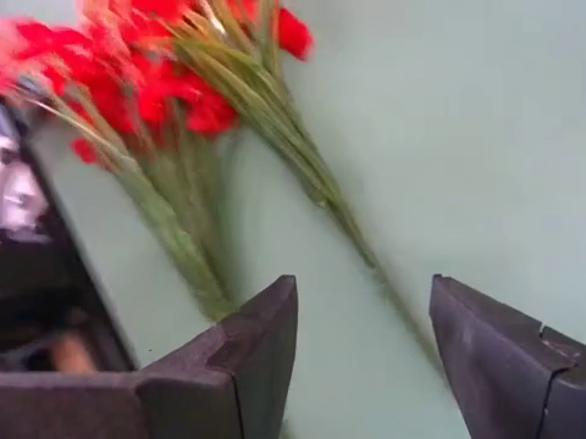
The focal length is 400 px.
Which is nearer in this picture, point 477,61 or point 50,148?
point 477,61

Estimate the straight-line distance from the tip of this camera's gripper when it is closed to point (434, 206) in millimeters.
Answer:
117

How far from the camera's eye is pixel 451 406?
0.656ft

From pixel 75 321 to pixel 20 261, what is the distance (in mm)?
44

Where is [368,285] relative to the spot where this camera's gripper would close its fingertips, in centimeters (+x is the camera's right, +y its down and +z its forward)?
(2.0, 1.6, 10.4)

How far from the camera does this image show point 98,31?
0.230 m

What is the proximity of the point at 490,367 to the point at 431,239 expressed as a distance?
0.142 metres

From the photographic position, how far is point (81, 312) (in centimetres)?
22.3

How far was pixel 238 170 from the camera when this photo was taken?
22.9 centimetres

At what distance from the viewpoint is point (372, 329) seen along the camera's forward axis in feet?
0.691

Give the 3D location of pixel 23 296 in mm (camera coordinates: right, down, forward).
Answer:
(-123, 36, 193)

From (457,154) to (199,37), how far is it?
15.1 cm

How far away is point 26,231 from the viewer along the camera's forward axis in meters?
0.233

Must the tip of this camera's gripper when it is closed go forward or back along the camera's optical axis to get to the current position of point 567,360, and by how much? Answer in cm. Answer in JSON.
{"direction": "back", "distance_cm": 5.1}

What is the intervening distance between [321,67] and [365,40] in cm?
2.9

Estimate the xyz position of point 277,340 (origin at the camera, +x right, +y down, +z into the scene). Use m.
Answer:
(-0.003, 0.025, 0.080)

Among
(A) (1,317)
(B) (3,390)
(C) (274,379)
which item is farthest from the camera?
(A) (1,317)

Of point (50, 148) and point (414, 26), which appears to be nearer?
point (414, 26)

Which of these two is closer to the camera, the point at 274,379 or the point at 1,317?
the point at 274,379

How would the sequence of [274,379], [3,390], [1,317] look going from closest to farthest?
[3,390] → [274,379] → [1,317]

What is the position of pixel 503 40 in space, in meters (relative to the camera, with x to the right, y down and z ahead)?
(0.114, -0.097, 0.204)

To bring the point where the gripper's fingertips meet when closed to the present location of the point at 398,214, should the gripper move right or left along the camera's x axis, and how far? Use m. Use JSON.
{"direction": "right", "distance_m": 0.037}

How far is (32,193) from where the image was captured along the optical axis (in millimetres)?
246

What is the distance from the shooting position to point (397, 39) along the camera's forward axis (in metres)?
0.217

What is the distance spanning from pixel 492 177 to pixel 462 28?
8.4 centimetres

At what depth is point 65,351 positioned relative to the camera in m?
0.241

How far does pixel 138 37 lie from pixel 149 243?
0.113m
